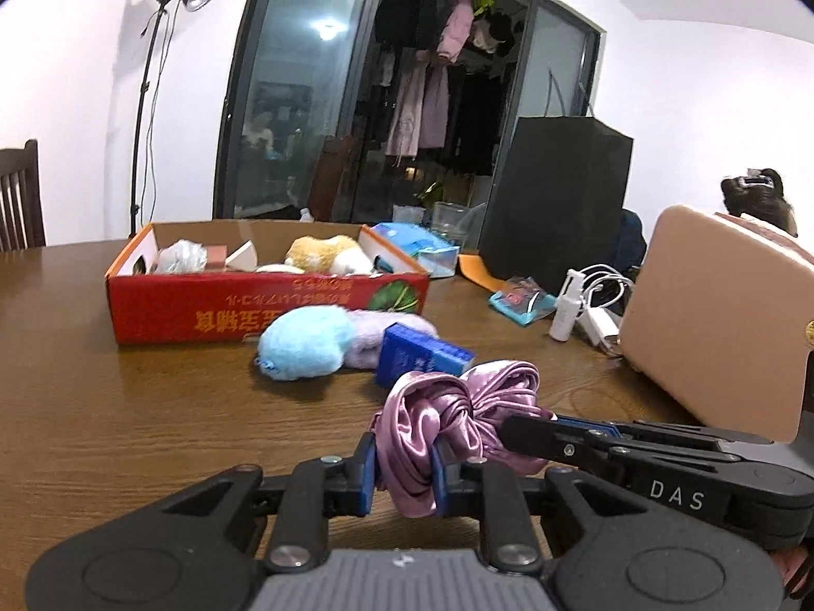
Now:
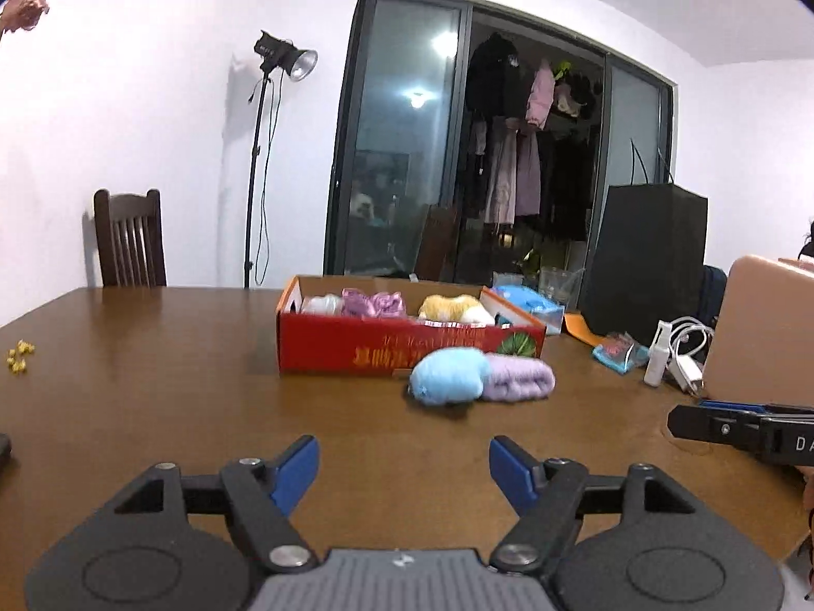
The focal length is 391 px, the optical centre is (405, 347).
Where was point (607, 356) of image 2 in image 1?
[506, 305]
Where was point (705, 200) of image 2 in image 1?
[630, 140]
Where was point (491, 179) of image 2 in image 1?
[396, 111]
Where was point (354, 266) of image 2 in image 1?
[245, 202]
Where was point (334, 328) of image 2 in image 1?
[172, 288]
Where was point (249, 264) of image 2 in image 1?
[134, 208]
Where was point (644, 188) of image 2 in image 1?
[559, 121]
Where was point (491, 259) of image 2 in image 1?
[390, 192]
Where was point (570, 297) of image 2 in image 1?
[467, 235]
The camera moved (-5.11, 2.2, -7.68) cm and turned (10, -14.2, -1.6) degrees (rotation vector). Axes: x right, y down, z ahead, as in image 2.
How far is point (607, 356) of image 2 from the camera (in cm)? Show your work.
Same point in image 1: (506, 305)
Lens distortion: too large to triangulate
Depth ≈ 57.9 cm
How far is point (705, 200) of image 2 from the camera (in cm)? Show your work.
Same point in image 1: (630, 140)
Lens distortion: too large to triangulate
Depth ≈ 53.0 cm
